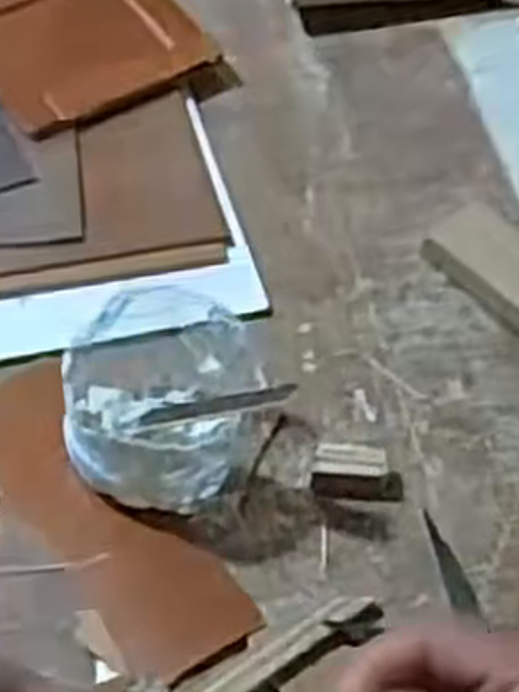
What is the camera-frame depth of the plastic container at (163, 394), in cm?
59.2
